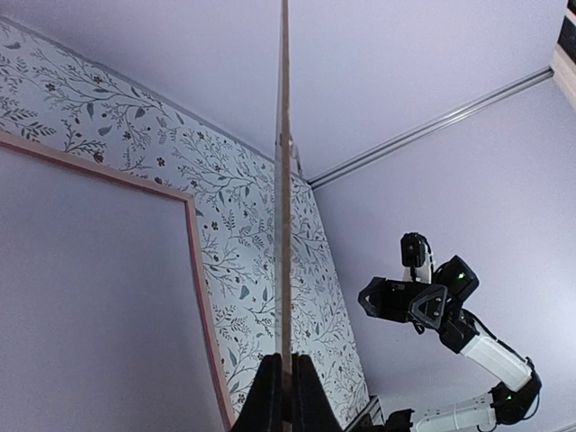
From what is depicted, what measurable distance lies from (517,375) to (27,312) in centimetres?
74.9

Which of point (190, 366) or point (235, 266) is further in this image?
point (235, 266)

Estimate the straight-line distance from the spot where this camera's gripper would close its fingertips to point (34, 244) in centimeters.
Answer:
30.2

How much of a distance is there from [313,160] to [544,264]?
0.77 metres

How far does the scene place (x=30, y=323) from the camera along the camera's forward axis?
8.24 inches

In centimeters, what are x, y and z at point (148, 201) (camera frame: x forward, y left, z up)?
(40.8, 19.5, 1.5)

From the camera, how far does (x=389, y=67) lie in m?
0.63

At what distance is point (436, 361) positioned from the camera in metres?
0.74

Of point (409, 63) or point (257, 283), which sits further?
point (409, 63)

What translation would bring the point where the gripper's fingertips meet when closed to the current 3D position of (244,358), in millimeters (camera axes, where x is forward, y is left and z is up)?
(348, 64, -179)

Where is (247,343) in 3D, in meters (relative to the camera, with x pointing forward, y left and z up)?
(0.463, 0.062, -0.213)

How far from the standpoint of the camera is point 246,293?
0.52 m

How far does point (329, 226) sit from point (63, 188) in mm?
820

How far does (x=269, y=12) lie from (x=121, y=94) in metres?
0.28

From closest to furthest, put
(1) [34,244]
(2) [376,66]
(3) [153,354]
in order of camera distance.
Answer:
(1) [34,244] → (3) [153,354] → (2) [376,66]

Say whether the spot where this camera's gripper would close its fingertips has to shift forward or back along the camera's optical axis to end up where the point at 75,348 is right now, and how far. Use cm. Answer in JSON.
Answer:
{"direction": "forward", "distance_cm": 14.7}

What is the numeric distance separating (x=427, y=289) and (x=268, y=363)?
386 mm

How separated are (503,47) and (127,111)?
0.90 metres

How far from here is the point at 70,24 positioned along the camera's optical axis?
330 mm

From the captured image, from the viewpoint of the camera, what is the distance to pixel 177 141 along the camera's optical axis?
20.32 inches

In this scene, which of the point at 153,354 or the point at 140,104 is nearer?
the point at 153,354

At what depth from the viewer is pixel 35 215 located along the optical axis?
10.04 inches

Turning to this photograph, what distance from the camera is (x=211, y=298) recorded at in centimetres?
44.1

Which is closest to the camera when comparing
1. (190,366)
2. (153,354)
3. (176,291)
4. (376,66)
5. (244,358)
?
(153,354)

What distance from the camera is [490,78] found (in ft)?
2.33

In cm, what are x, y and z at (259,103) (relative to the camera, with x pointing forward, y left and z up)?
(63.4, 5.5, 23.5)

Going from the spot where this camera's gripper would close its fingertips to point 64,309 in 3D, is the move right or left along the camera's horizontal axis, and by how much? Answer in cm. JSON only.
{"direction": "left", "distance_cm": 22.8}
